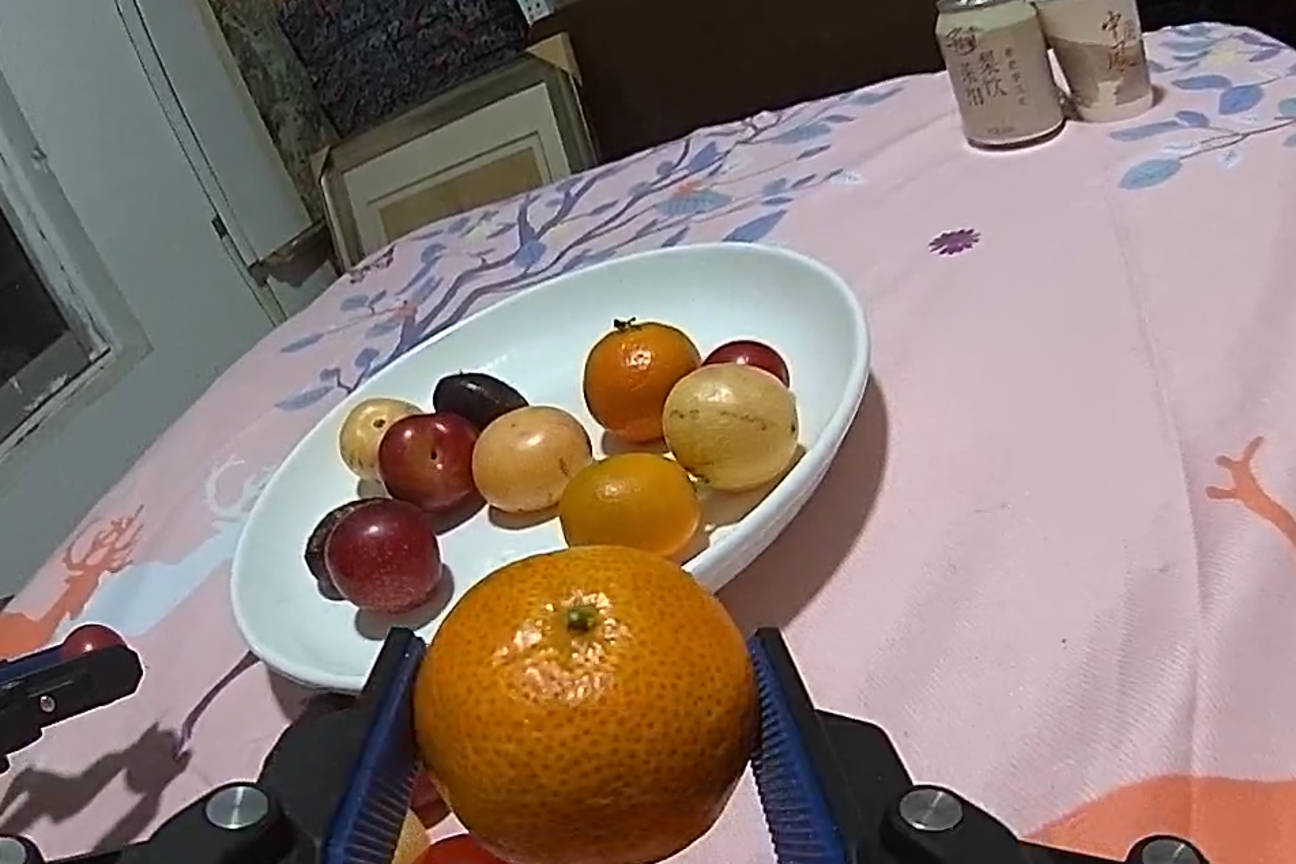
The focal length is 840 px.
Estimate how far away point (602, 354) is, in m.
0.304
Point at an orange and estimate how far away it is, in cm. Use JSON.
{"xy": [586, 698], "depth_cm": 9.7}
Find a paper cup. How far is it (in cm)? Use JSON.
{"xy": [1093, 29], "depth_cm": 37.2}
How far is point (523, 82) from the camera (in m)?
1.422
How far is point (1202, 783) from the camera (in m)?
0.123
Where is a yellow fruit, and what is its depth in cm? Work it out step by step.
Pixel: (730, 415)
Edges: (665, 428), (797, 428)
Size in pixels = 797 - 665 = 132 px
Actual size: about 3.9 cm
Distance from the camera = focal length * actual size / size in pixels = 840 * 3.9 / 132 = 24.8 cm
